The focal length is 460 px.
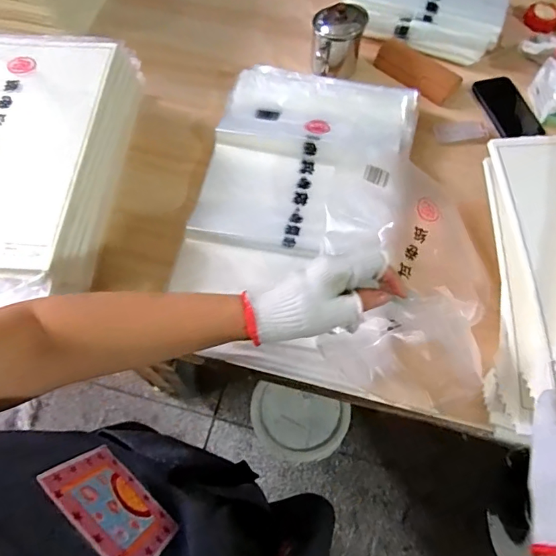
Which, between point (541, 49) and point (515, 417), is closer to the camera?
point (515, 417)

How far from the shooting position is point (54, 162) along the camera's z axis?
1.936ft

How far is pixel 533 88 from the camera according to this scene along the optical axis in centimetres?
80.1

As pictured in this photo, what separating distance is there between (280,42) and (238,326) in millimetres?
654

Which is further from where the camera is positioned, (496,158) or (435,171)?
(435,171)

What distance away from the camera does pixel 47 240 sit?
0.539m

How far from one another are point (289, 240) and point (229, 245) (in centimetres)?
8.6

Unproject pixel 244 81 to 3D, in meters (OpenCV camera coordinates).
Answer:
(-0.057, -0.340, 0.798)

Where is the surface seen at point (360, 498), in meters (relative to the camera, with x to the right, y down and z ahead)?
(0.234, 0.618, 1.270)

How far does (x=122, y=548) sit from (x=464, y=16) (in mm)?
957

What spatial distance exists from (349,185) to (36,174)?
40.9 cm

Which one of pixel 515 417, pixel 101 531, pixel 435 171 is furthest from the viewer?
pixel 435 171

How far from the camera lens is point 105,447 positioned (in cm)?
33.4

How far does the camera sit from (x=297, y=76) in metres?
0.794

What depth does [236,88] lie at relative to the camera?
79.4 cm

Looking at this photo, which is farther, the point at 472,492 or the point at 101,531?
the point at 472,492

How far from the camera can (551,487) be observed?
0.319 metres

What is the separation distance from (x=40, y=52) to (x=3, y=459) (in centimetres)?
63.8

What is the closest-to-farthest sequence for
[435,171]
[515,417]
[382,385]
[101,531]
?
1. [101,531]
2. [515,417]
3. [382,385]
4. [435,171]

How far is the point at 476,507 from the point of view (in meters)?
1.235

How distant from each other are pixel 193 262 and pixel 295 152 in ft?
0.789

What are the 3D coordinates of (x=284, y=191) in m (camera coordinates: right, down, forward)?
(0.011, -0.135, 0.711)

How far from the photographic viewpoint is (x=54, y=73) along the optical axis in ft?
2.180
